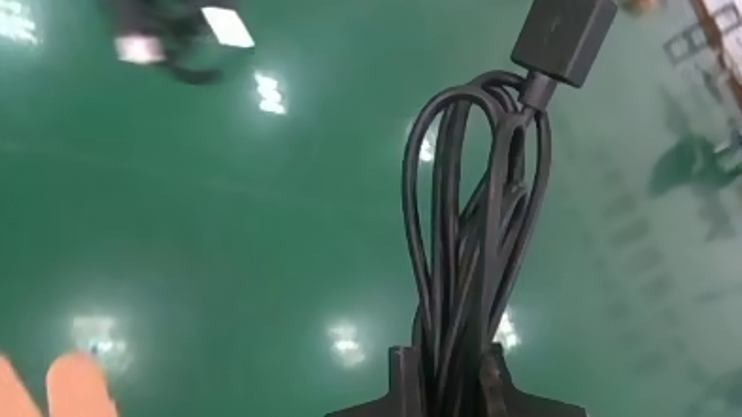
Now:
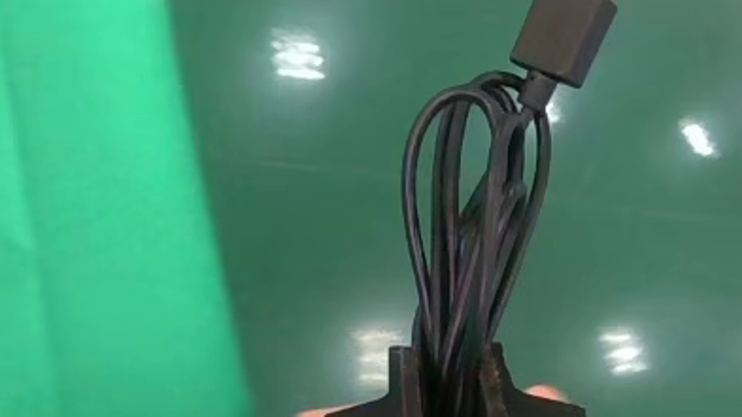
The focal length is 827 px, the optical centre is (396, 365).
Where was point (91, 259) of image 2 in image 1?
out of view
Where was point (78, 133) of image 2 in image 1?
out of view
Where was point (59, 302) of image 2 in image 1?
out of view
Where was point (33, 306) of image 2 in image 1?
out of view
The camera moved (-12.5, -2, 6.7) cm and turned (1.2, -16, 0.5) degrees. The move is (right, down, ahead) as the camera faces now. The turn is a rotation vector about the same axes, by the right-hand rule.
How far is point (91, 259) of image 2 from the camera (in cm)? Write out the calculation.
Same point in image 1: out of view, so can't triangulate
Depth ≈ 49.2 cm
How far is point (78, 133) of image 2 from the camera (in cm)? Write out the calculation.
Same point in image 1: out of view, so can't triangulate
Depth ≈ 52.2 cm
